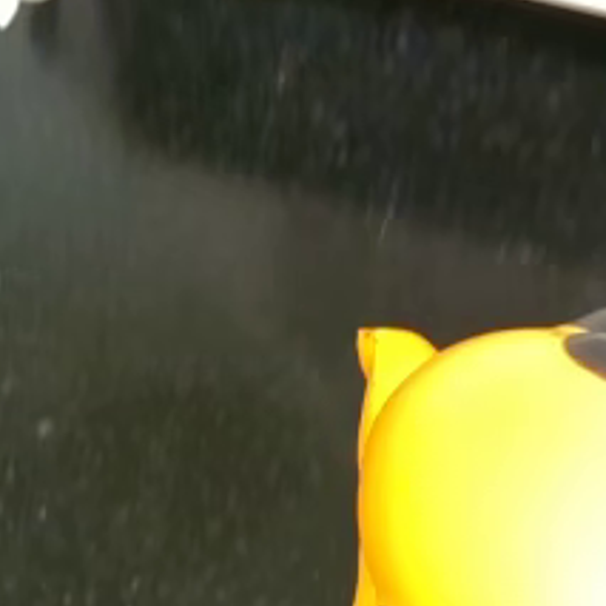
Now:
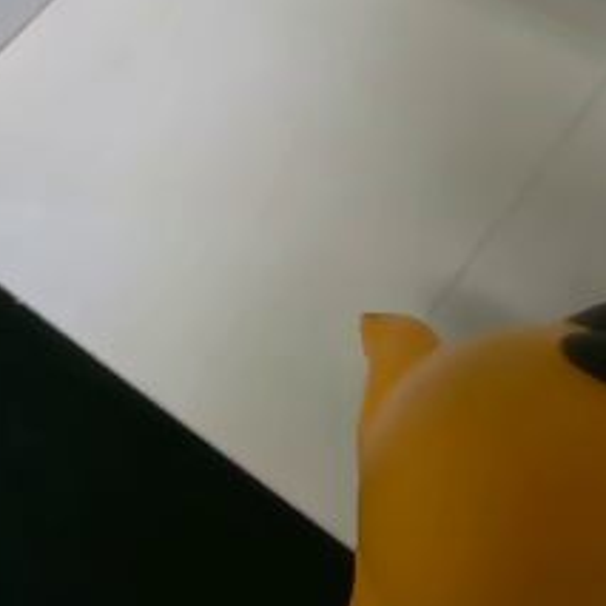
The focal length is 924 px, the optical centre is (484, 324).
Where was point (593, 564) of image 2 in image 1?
moved
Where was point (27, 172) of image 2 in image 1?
out of view
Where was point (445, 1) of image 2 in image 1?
out of view
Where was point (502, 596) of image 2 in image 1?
moved
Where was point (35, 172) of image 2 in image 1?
out of view
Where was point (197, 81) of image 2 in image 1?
out of view
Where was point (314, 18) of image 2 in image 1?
out of view
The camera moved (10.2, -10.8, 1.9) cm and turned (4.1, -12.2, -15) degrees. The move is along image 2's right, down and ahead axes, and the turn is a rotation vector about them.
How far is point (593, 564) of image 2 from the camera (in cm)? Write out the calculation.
In image 1: it moved, so can't triangulate
Depth ≈ 8.0 cm
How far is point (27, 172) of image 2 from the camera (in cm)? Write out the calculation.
In image 1: out of view, so can't triangulate
Depth ≈ 25.2 cm
